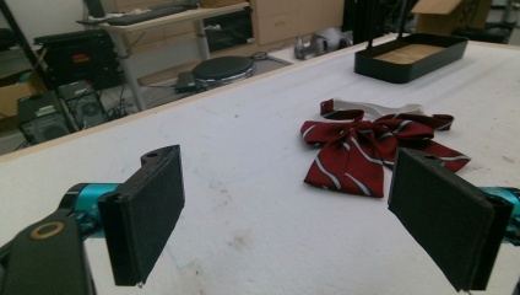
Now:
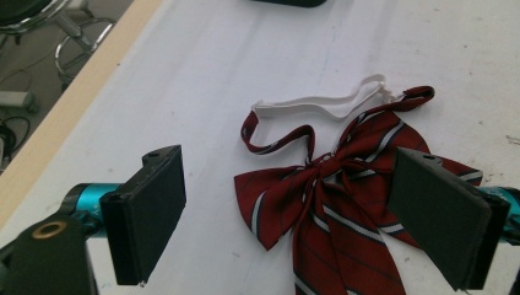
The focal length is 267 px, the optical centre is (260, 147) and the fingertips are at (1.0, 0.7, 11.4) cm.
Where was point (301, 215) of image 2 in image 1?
[335, 138]
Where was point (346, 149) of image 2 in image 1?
[379, 121]
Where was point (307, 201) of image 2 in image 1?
[343, 134]
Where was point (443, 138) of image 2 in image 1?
[453, 145]
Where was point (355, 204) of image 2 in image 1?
[372, 146]
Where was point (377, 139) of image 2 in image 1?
[401, 121]
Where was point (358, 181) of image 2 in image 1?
[380, 139]
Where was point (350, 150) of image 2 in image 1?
[381, 121]
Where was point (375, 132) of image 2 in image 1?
[402, 119]
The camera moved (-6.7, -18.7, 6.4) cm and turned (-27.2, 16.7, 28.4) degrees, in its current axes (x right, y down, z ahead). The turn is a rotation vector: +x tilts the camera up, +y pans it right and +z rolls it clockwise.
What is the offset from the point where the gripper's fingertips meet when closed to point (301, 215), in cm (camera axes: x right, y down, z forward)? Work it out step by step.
In image 1: (335, 138)
Lens distortion: small
With the camera's turn undone = (335, 138) rotated by (27.2, -16.7, -28.4) degrees = (213, -16)
Disparity in y = -16 - 215 = -231 px
Pixels from centre = -16 - 147 = -163 px
Depth = (focal length · move down - pixels from centre · move ahead) / disparity = (267 · (-18.7) - (-163) · 6.4) / (-231) = (-4992.9 - (-1043.2)) / (-231) = -3949.7 / (-231) = 17.1 cm
Right of the camera = (x - centre x) · depth / focal length = (301 - 260) · 17.1 / 267 = 2.6 cm
Down from the camera = (y - centre y) · depth / focal length = (215 - 147) · 17.1 / 267 = 4.4 cm
From the fingertips = (right, down, depth) - fingertips = (2.6, 4.4, 17.1) - (1.0, 0.7, 11.4) = (1.6, 3.7, 5.7) cm
Is that point where the fingertips would close? no
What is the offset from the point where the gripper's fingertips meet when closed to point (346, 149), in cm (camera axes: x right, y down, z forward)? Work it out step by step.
In image 1: (379, 121)
Lens distortion: small
With the camera's turn undone = (379, 121) rotated by (27.2, -16.7, -28.4) degrees = (248, -58)
Disparity in y = -58 - 149 = -207 px
Pixels from centre = -58 - 147 = -205 px
Depth = (focal length · move down - pixels from centre · move ahead) / disparity = (267 · (-18.7) - (-205) · 6.4) / (-207) = (-4992.9 - (-1312)) / (-207) = -3680.9 / (-207) = 17.8 cm
Right of the camera = (x - centre x) · depth / focal length = (346 - 260) · 17.8 / 267 = 5.7 cm
Down from the camera = (y - centre y) · depth / focal length = (149 - 147) · 17.8 / 267 = 0.1 cm
From the fingertips = (right, down, depth) - fingertips = (5.7, 0.1, 17.8) - (1.0, 0.7, 11.4) = (4.7, -0.6, 6.4) cm
Is that point where the fingertips would close? no
